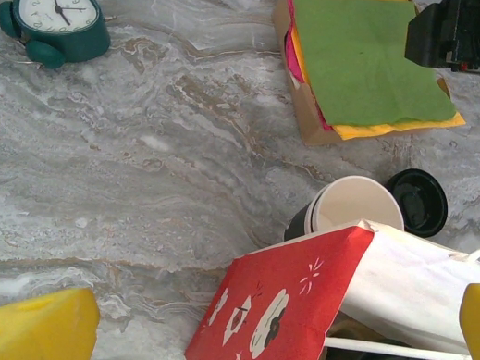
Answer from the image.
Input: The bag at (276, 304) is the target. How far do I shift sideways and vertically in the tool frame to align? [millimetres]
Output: right 1; down 88
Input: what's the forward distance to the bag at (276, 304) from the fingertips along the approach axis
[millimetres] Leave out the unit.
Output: 87
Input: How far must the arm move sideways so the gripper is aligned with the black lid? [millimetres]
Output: right 191
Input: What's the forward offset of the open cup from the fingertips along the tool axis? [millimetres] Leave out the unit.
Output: 220
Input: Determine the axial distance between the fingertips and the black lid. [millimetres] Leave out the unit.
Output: 352
